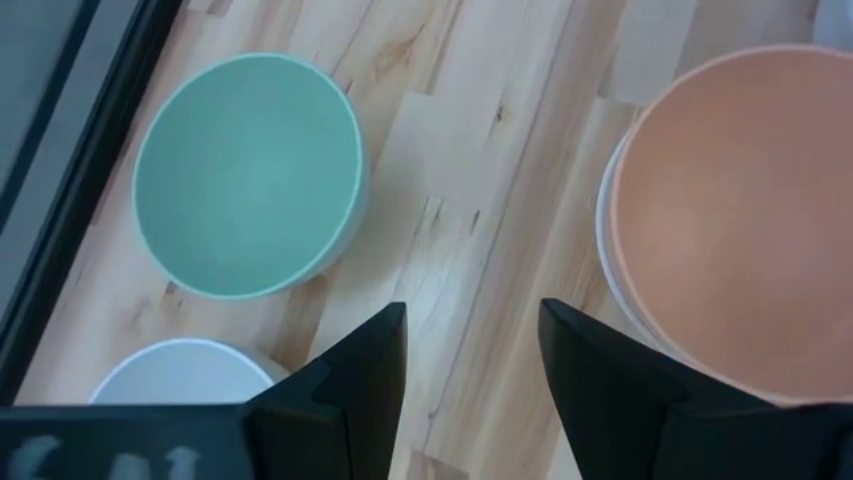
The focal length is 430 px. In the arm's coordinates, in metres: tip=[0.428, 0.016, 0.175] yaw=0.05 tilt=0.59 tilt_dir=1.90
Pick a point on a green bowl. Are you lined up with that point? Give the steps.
Green bowl: pixel (249, 175)
Going straight down, the gripper lands at: (496, 331)
Gap right in the image ≈ -0.177 m
Gap up in the image ≈ 0.114 m
Image right, in the arm's axes = (cos(yaw), sin(yaw)) = (cos(0.05), sin(0.05)) = (0.999, 0.050)
Image up, in the arm's axes = (-sin(yaw), cos(yaw)) = (-0.050, 0.999)
Move = gap right × image right + gap up × image up = -0.177 × (0.999, 0.050) + 0.114 × (-0.050, 0.999) = (-0.183, 0.105) m
Target = tip + move = (0.428, 0.016) + (-0.183, 0.105) = (0.245, 0.121) m
Length of the move = √((-0.183)² + 0.105²) = 0.211 m
Lined up (within 0.02 m)? 0.211 ≥ 0.02, so no
